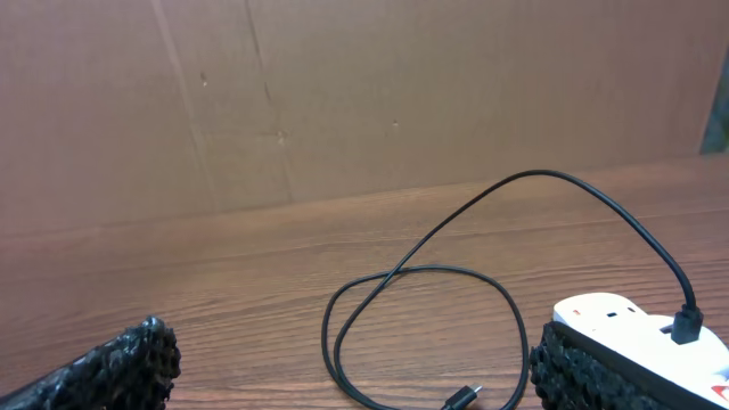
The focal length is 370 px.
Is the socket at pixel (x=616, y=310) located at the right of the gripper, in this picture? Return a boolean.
True

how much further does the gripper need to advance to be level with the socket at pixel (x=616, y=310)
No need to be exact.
6 inches

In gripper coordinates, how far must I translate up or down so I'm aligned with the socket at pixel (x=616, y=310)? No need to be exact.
5 inches down

